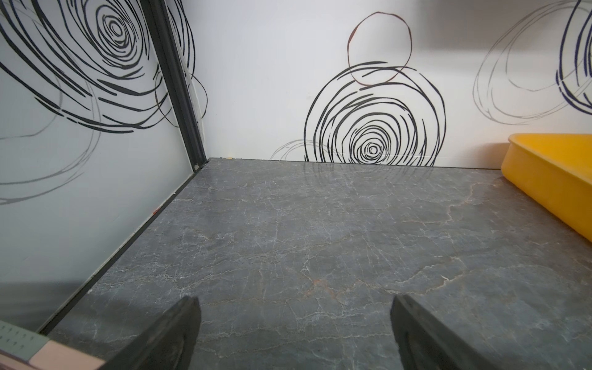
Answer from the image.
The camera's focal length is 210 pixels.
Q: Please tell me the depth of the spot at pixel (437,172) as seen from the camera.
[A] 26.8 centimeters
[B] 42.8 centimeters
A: B
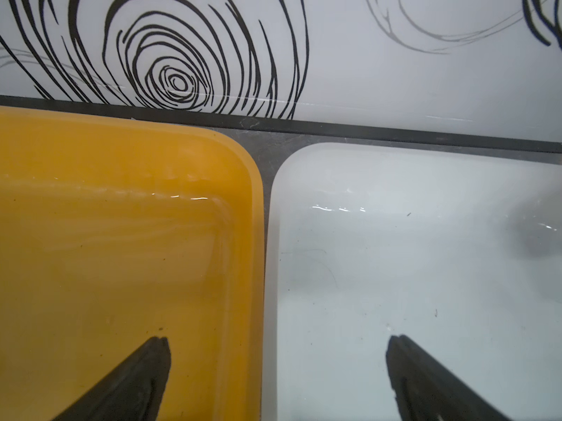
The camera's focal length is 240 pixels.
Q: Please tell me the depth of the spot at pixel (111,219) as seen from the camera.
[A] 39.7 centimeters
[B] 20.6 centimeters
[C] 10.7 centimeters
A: B
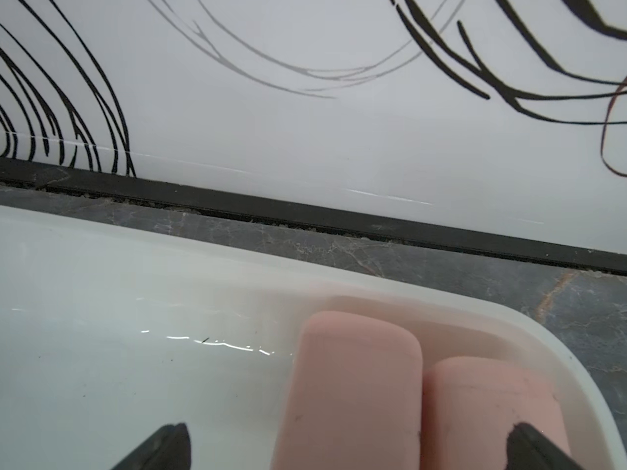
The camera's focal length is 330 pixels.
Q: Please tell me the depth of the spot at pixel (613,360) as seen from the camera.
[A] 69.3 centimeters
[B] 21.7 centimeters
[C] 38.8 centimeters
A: B
